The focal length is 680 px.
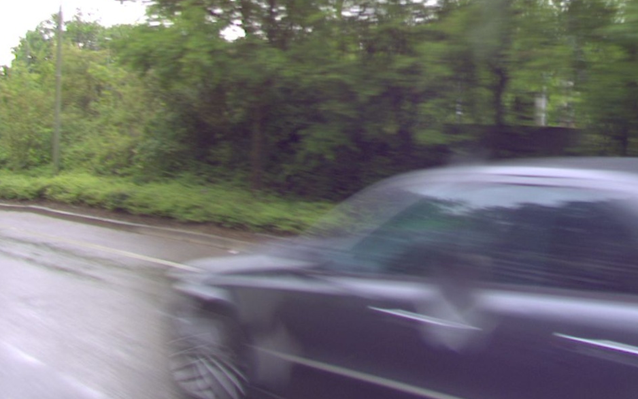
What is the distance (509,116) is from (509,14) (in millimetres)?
3205

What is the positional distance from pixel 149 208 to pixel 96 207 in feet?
7.07

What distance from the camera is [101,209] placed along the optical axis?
47.2 feet

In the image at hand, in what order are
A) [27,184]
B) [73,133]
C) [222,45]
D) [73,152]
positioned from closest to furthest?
1. [222,45]
2. [27,184]
3. [73,152]
4. [73,133]

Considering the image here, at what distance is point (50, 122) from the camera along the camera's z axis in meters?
20.3

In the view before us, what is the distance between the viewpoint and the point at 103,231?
12.8 m

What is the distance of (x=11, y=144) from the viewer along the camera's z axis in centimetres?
2052

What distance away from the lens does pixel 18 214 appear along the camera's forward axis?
16285 mm

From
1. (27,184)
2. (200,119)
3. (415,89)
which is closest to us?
(415,89)

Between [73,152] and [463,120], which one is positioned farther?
[73,152]

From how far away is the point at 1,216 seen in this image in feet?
52.9

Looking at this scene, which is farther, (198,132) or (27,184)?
(27,184)

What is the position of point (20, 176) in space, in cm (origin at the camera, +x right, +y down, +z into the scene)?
(-811, -69, 2044)

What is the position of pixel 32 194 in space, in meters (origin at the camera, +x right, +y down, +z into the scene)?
(-6.51, -0.19, 17.09)

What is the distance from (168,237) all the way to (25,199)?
7694mm

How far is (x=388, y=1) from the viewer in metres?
11.7

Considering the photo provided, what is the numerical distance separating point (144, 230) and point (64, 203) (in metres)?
4.64

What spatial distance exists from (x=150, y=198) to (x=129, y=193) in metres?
1.22

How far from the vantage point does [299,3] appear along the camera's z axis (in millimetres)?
12011

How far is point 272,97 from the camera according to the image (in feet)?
37.8

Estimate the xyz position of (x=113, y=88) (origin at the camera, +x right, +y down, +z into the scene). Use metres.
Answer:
(-5.78, -3.16, 20.46)

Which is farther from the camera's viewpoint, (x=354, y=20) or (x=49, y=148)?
(x=49, y=148)

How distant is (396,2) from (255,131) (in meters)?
5.75
